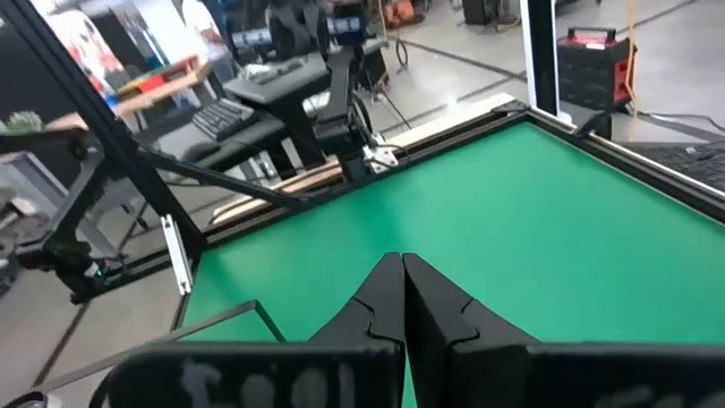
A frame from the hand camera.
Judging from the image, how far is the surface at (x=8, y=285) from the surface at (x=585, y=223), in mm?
The segment joining the surface at (x=8, y=285) and the surface at (x=585, y=223) has a length of 4231 millimeters.
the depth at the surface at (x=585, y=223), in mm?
The depth of the surface at (x=585, y=223) is 497 millimeters.
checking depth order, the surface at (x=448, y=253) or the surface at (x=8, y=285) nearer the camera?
Between the surface at (x=448, y=253) and the surface at (x=8, y=285), the one closer to the camera is the surface at (x=448, y=253).
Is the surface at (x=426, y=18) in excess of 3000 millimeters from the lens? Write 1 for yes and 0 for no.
1
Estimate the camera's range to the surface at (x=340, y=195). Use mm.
The depth of the surface at (x=340, y=195) is 770 millimeters.
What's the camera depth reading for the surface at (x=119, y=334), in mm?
Along the camera's viewing axis, the surface at (x=119, y=334) is 2015 millimeters out.
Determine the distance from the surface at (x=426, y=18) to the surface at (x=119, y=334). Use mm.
From the surface at (x=426, y=18) to the surface at (x=119, y=334) it is 6036 millimeters.
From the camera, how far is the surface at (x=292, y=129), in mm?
The depth at the surface at (x=292, y=129) is 1122 millimeters.
